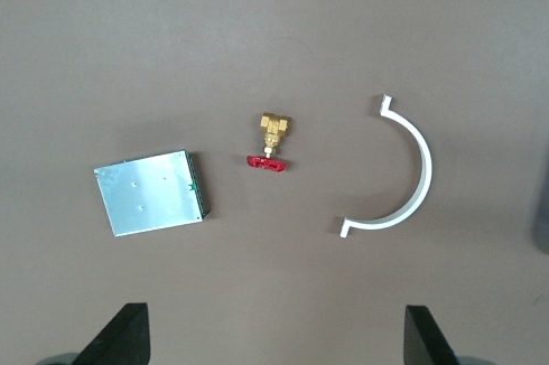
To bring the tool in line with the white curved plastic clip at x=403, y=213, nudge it right.
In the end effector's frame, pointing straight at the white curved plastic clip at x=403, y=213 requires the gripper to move down.
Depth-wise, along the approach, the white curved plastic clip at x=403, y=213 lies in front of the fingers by 41.1 cm.
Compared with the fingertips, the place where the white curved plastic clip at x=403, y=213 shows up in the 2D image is higher.
